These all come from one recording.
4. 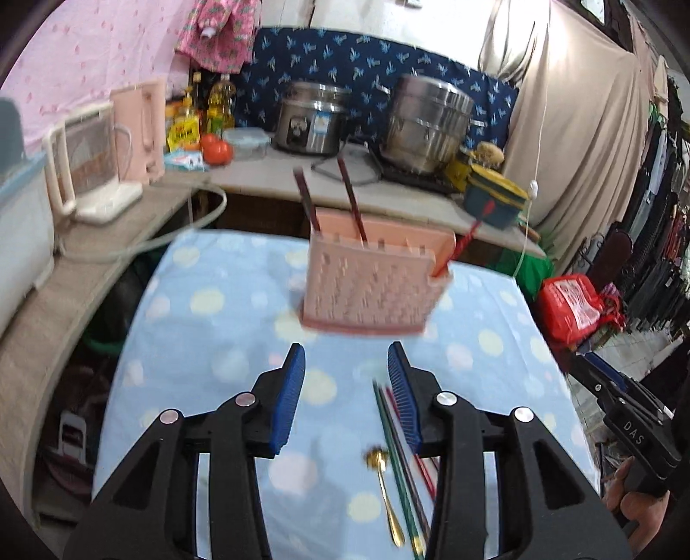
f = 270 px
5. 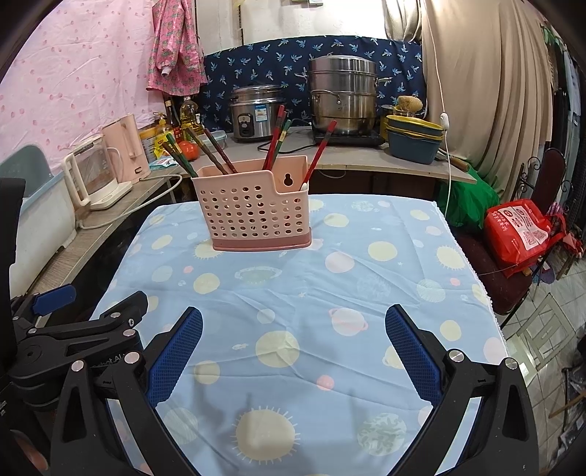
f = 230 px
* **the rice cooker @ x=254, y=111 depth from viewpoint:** 81.0 cm
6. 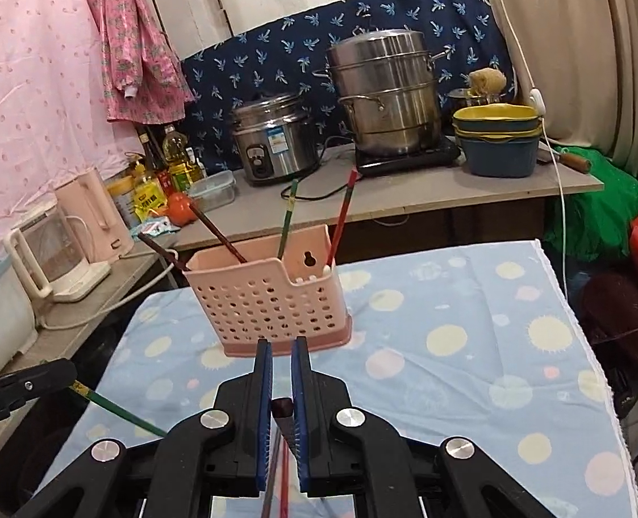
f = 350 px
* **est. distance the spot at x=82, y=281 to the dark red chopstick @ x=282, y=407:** 75.1 cm
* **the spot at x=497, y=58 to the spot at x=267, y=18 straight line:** 84.2 cm
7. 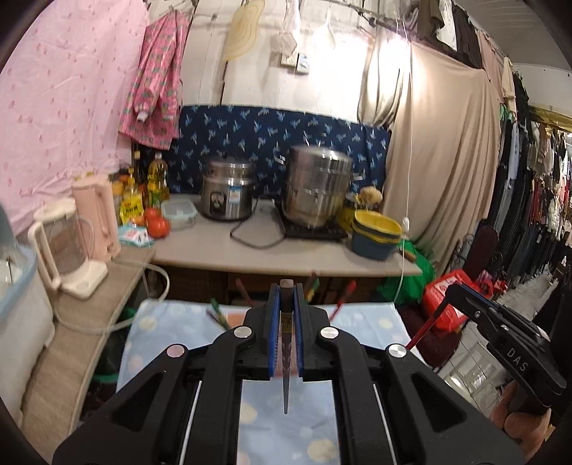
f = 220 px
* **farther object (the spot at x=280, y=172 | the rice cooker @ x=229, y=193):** the spot at x=280, y=172
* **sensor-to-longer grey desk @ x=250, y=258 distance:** 73.4 cm
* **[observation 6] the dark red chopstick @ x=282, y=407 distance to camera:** 11.0 cm
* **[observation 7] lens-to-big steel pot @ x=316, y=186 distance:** 82.3 cm
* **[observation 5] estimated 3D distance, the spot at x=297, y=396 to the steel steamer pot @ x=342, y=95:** 85.3 cm
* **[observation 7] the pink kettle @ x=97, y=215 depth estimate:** 43.5 cm
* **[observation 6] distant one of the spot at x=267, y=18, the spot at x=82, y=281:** the spot at x=267, y=18
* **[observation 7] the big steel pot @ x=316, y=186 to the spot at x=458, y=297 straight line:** 72.6 cm
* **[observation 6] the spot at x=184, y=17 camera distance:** 111.6 cm
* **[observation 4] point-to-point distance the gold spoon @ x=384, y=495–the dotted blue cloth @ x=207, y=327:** 29.4 cm
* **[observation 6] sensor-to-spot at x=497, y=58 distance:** 88.5 cm
